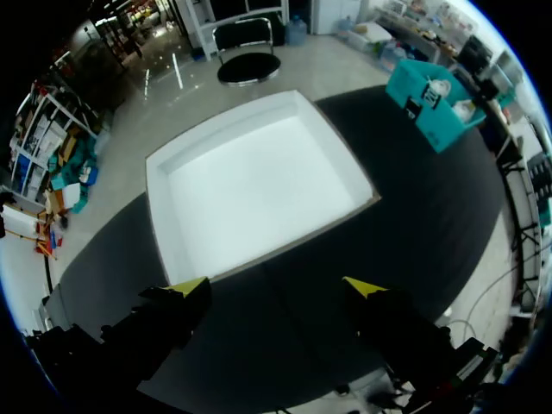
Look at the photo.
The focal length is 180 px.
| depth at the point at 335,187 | 37.6 cm |
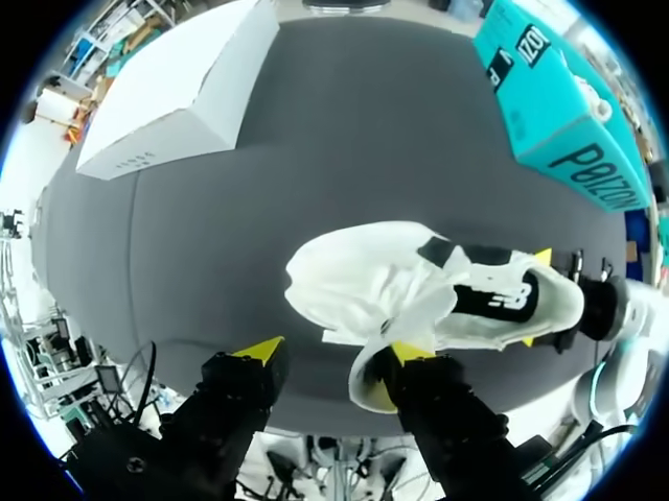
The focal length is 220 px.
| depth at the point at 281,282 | 23.4 cm |
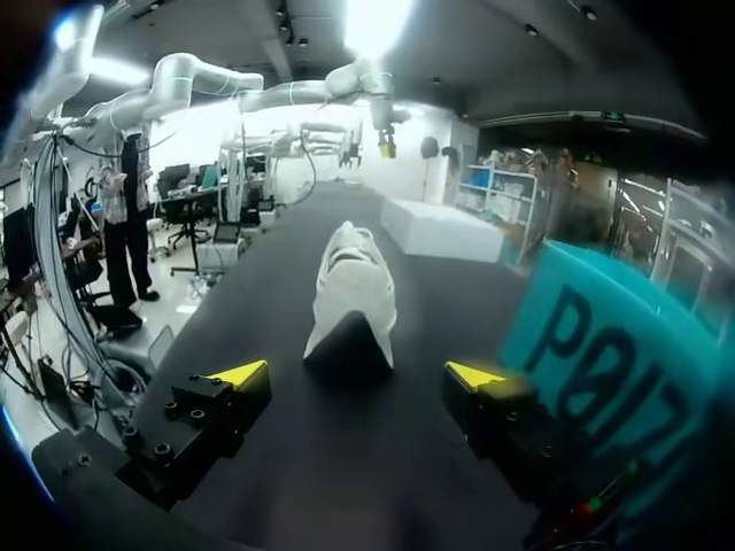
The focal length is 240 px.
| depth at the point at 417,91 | 373.5 cm |
